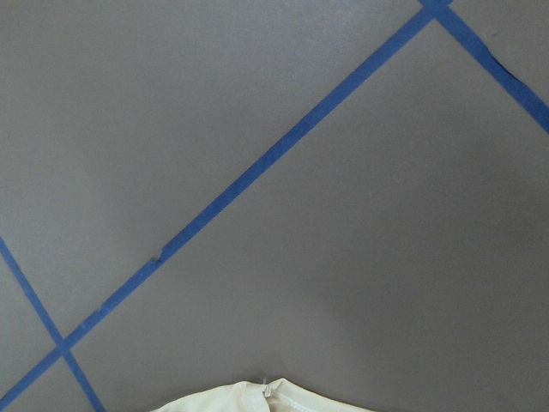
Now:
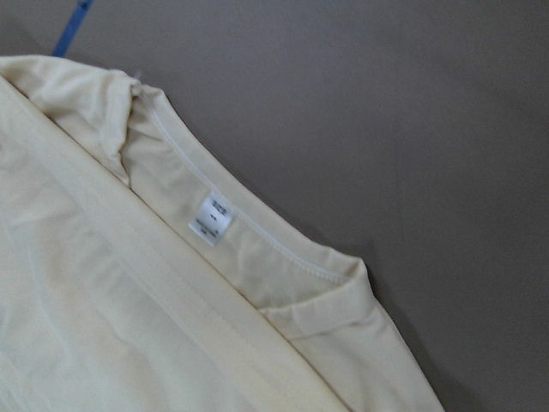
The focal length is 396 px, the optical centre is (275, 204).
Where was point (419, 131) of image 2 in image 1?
out of view
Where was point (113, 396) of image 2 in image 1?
out of view
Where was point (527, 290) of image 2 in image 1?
out of view
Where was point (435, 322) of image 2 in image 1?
out of view
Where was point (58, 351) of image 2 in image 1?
out of view
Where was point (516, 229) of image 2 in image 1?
out of view
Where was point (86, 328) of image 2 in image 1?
out of view
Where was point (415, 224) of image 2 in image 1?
out of view
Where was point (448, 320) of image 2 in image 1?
out of view
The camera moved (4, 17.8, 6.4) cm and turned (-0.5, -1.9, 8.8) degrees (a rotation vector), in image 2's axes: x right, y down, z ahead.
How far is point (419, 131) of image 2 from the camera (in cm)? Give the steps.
Match in image 1: out of view, so can't triangulate
Depth by eye ~ 19.5 cm
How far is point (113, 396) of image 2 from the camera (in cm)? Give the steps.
Match in image 1: out of view, so can't triangulate
Depth by eye ~ 27.0 cm
